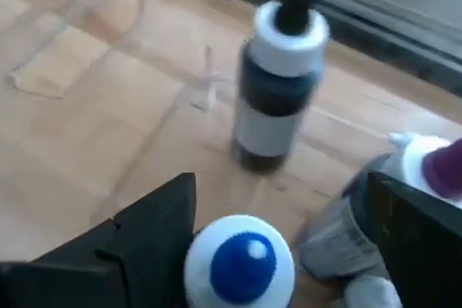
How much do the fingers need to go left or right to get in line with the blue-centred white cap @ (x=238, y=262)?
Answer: Left by 0.5 in.
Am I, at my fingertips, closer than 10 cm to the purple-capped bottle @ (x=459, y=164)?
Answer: Yes.
